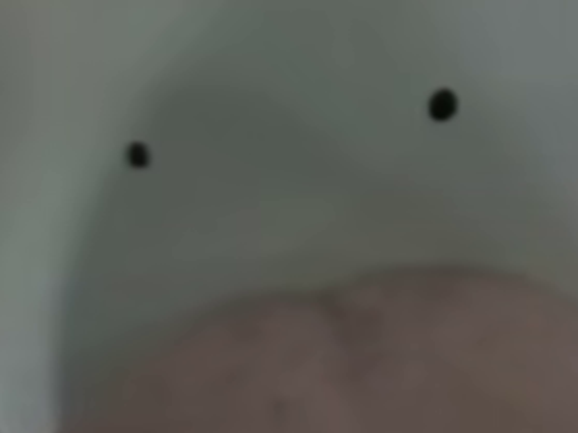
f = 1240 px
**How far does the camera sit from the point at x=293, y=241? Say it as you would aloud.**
Twelve centimetres

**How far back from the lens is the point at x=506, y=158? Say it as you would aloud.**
Twelve centimetres

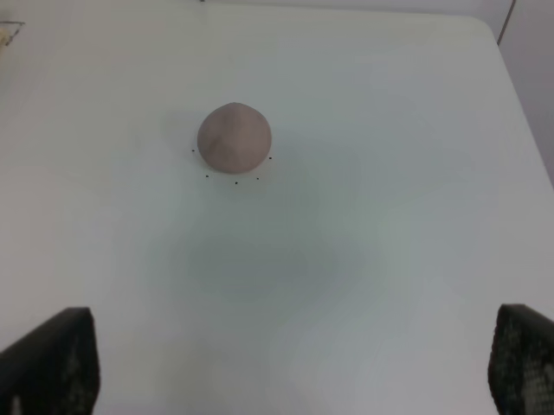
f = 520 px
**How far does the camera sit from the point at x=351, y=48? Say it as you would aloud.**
Sixty-four centimetres

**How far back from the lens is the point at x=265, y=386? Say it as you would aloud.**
Thirty-seven centimetres

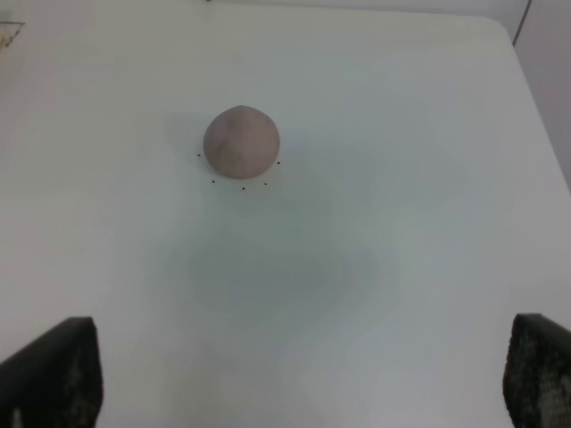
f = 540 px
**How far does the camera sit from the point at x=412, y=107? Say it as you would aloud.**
Fifty-seven centimetres

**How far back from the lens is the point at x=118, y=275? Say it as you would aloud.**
Forty-four centimetres

